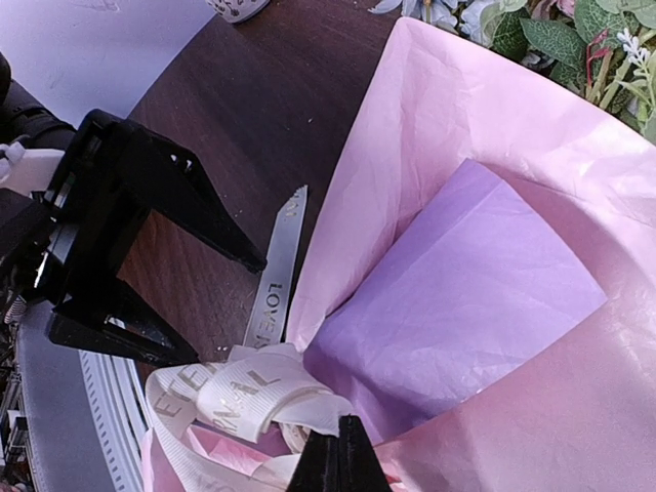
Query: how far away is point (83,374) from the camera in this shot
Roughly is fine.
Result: 35 cm
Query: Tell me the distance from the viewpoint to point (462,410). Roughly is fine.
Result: 10 cm
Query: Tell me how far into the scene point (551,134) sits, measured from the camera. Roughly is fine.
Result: 12 cm
